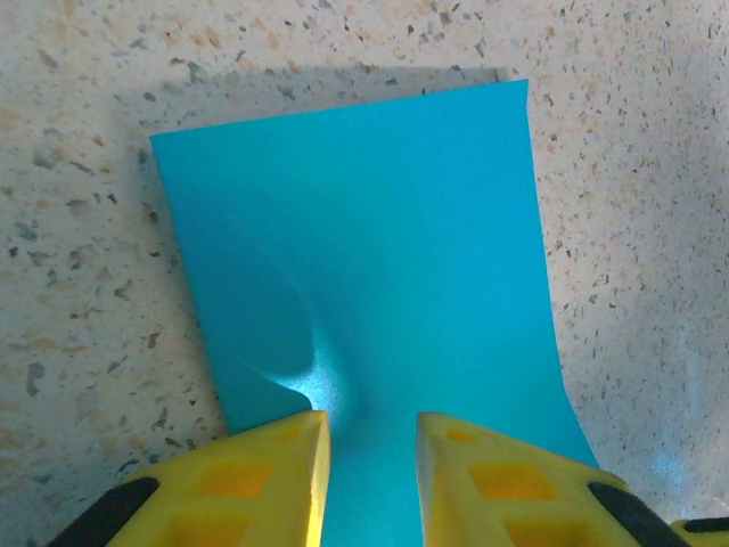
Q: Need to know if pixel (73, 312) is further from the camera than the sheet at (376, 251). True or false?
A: False
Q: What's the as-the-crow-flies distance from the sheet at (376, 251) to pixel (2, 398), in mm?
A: Measured point to point, the sheet at (376, 251) and pixel (2, 398) are 70 millimetres apart.
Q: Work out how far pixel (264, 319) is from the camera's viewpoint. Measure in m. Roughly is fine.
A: The camera sees pixel (264, 319) at a depth of 0.09 metres.
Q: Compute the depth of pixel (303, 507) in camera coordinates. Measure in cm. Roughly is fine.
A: Measured from the camera, pixel (303, 507) is 7 centimetres away.
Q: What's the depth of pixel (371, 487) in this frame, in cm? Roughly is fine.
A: Measured from the camera, pixel (371, 487) is 10 centimetres away.
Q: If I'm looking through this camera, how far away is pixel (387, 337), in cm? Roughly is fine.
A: The camera is separated from pixel (387, 337) by 10 centimetres.
